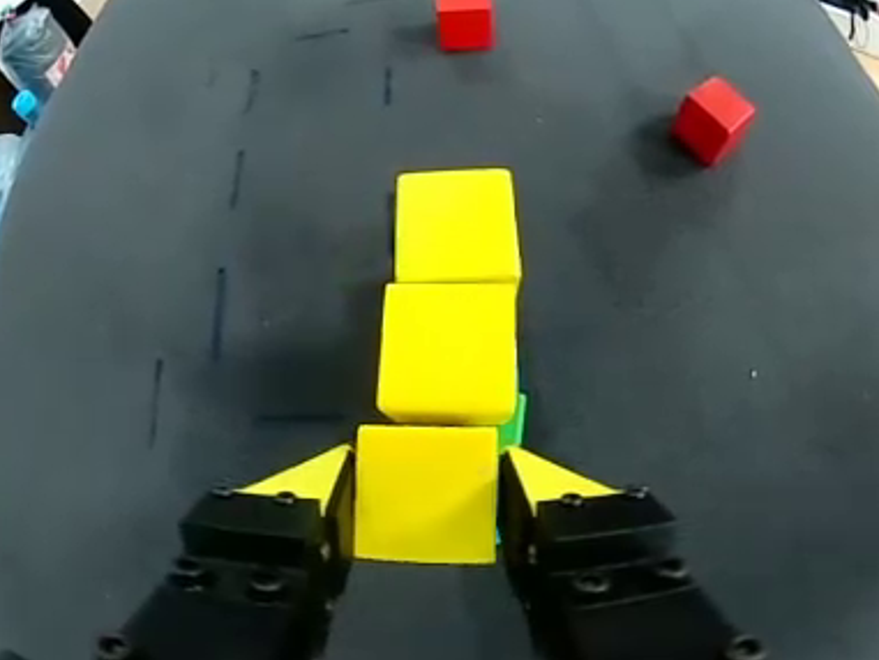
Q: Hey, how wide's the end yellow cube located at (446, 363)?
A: I'd put it at 2.9 centimetres.
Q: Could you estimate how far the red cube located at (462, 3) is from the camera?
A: About 24.3 centimetres from the camera.
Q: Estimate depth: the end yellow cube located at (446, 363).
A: The depth is 10.4 centimetres.
